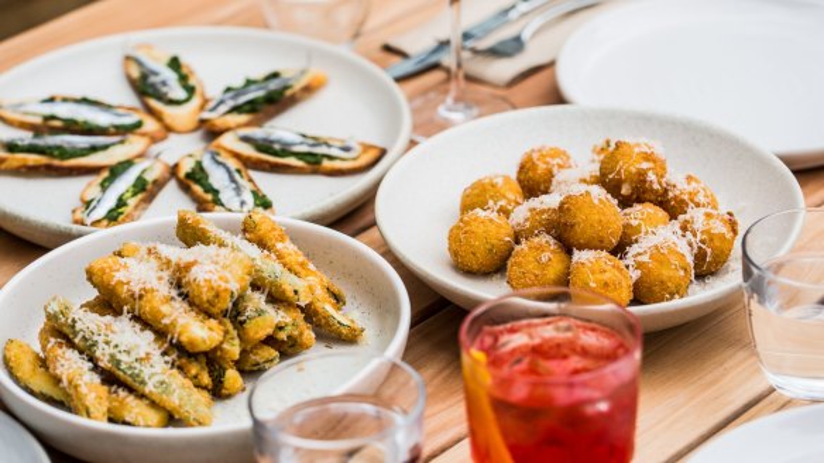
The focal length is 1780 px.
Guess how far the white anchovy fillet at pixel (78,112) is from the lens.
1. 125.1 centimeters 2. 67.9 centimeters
1
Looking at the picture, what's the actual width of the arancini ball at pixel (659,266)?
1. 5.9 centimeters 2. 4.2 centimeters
2
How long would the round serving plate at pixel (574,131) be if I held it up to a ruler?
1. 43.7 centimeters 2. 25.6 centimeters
2
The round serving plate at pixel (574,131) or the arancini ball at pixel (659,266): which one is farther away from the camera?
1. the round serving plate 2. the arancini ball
1
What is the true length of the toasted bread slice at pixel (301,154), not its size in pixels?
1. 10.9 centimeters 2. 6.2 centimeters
1
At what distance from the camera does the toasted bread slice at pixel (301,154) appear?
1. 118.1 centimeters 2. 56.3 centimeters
1
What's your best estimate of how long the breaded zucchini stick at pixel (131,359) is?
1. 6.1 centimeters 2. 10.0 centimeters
2
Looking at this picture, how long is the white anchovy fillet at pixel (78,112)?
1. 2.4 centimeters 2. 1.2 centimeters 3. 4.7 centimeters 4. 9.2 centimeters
4
